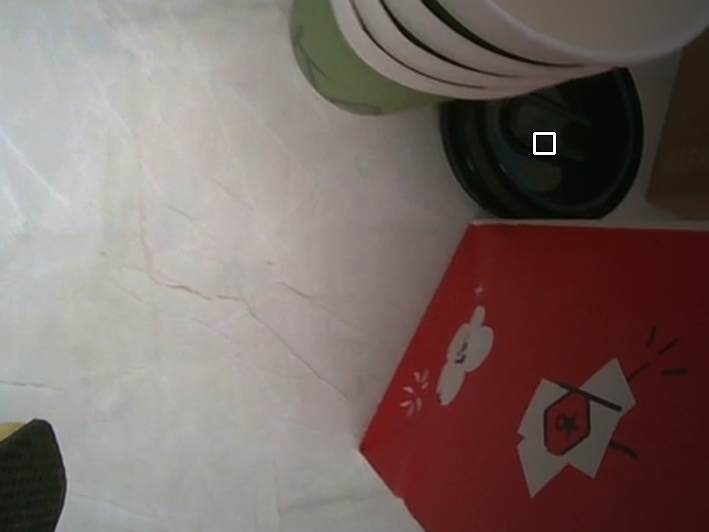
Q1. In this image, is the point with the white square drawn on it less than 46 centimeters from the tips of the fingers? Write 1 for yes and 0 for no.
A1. 1

